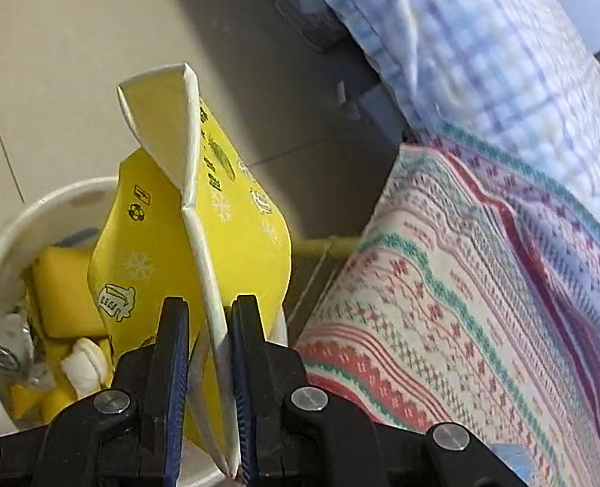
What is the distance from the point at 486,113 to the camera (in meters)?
0.574

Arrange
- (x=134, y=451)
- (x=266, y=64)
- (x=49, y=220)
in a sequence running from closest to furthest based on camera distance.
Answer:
(x=134, y=451), (x=49, y=220), (x=266, y=64)

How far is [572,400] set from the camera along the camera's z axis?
1.905ft

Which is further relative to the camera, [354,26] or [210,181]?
[354,26]

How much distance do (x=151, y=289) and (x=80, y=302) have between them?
0.168 meters

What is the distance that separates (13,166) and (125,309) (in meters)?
0.481

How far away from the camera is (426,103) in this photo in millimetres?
606

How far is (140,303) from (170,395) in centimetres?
6.7

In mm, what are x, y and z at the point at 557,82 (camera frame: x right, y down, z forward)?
(402, -224, 590)

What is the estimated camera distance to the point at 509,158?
558 mm

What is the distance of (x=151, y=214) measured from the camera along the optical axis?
0.453 ft

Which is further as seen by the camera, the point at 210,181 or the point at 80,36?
the point at 80,36

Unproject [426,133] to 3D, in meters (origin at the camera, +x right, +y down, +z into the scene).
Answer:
(0.181, -0.148, 0.619)

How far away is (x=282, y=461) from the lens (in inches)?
2.80

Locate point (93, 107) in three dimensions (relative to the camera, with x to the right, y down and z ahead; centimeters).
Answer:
(-29.6, -19.5, 59.8)

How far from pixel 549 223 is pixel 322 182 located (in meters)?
0.452

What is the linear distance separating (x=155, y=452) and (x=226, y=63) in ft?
2.702

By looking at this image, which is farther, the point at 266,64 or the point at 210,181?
the point at 266,64

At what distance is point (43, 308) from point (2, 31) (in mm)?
506

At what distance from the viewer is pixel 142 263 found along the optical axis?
141 millimetres

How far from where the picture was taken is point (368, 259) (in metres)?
0.410

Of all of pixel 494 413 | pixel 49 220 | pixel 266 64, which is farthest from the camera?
pixel 266 64

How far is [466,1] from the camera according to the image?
0.552m
